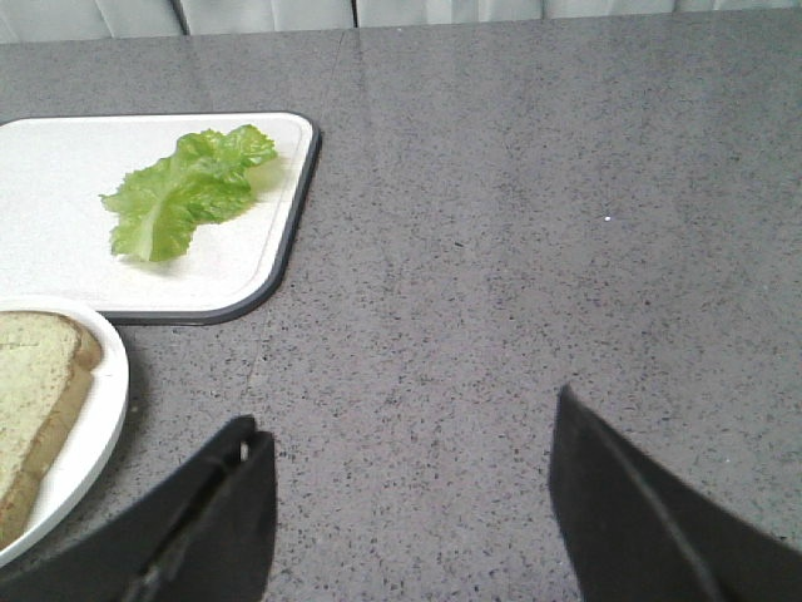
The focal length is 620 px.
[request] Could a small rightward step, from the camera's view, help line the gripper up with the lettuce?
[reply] no
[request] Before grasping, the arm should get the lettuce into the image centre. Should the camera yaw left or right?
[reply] left
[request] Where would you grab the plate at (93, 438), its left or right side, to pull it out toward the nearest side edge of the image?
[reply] left
